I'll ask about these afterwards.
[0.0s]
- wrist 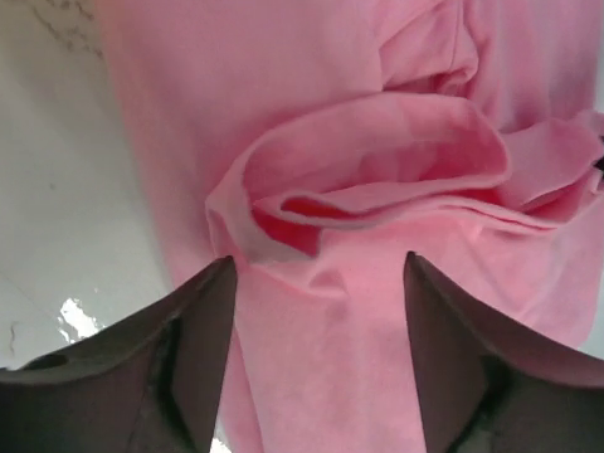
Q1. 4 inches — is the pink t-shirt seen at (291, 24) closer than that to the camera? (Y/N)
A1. N.

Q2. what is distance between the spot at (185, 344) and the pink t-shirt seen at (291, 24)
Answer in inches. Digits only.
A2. 4.0

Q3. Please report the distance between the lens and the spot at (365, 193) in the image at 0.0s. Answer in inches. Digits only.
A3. 6.8

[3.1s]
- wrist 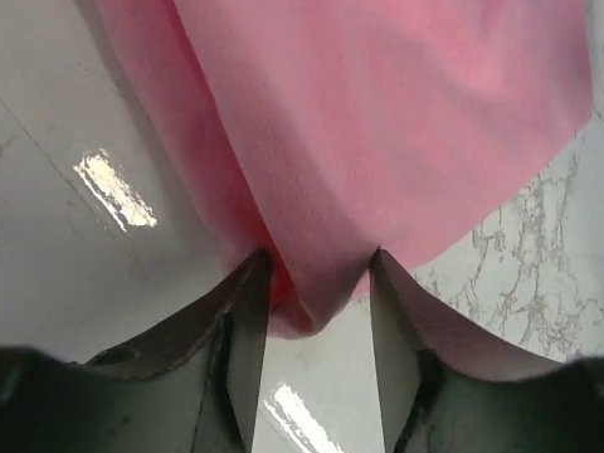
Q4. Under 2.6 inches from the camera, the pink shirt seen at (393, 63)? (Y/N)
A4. N.

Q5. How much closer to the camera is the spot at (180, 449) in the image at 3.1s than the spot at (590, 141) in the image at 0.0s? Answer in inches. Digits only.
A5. 5.5

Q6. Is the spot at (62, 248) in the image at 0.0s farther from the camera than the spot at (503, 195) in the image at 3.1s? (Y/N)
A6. N.

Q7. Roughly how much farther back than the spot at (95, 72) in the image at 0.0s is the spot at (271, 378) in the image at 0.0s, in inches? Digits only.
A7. 1.5

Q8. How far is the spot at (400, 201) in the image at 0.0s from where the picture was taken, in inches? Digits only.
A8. 7.0

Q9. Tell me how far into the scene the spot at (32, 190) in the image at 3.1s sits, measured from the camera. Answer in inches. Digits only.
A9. 4.8

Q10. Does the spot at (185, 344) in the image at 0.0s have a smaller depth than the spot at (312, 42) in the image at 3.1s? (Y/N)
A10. Y.

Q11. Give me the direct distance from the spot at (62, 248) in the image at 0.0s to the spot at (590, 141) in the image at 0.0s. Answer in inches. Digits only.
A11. 8.2

